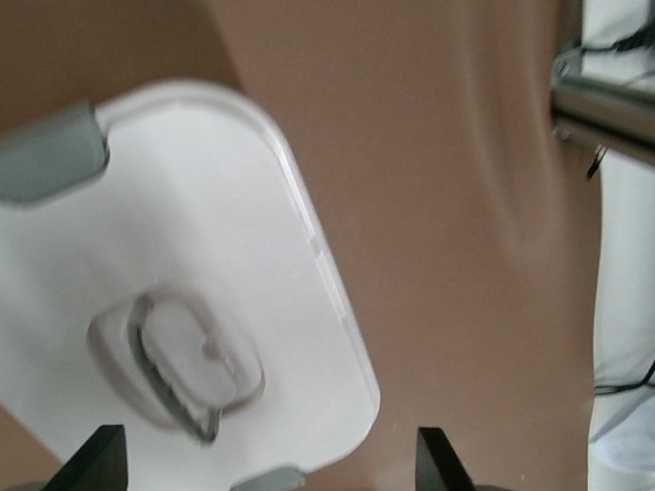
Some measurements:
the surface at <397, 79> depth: 43.0cm.
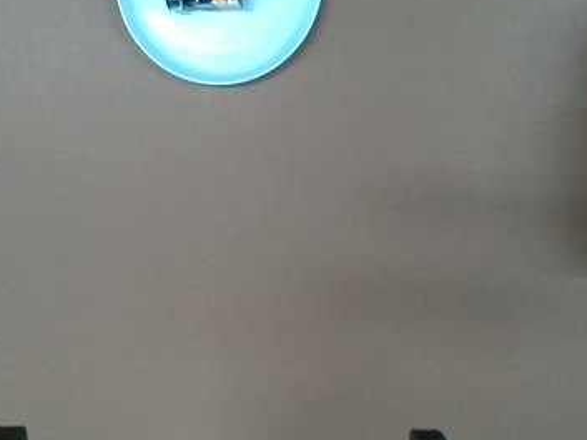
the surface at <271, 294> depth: 64.0cm.
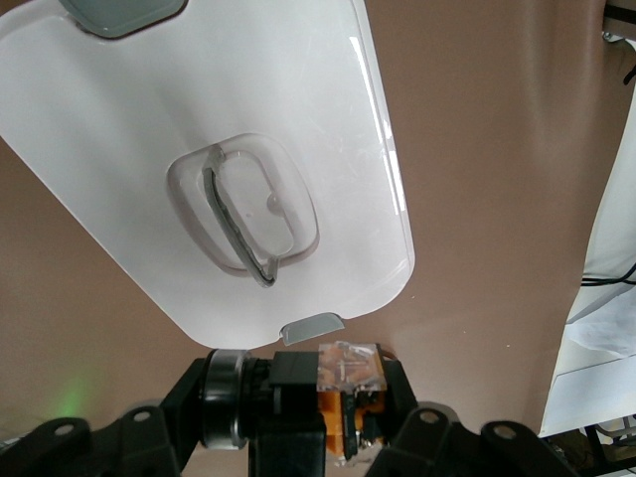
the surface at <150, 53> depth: 21.5cm.
